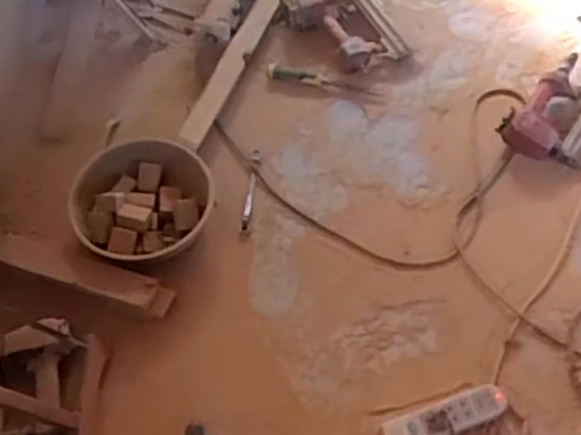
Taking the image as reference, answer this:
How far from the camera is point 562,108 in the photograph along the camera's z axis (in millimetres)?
1549

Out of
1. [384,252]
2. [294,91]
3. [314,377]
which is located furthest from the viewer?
[294,91]

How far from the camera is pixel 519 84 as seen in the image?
161.0 cm

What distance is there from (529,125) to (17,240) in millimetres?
1014

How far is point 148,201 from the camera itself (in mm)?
1391

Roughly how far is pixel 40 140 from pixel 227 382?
66.3 cm

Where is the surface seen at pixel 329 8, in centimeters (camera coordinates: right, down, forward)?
(8.9, -47.7, 165.8)

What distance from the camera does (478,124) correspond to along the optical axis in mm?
1561

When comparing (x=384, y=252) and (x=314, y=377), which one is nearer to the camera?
(x=314, y=377)

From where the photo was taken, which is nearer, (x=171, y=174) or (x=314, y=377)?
(x=314, y=377)

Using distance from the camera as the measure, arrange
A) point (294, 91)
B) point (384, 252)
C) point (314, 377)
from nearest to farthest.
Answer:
point (314, 377)
point (384, 252)
point (294, 91)

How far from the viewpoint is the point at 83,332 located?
1.257 meters

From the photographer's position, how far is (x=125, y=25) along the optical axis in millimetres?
1636

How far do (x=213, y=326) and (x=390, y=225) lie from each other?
1.313 ft

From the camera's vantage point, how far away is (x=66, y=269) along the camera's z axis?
1.286 m

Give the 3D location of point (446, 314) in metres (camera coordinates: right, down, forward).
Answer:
(0.279, 0.172, 1.332)

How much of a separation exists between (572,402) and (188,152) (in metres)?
0.815

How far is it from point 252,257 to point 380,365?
30.9cm

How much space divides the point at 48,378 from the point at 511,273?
0.840 metres

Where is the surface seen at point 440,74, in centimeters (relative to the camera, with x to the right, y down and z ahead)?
(33.2, -31.7, 162.7)

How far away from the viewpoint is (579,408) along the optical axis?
4.054ft

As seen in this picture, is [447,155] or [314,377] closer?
[314,377]

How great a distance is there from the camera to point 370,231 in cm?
142.9
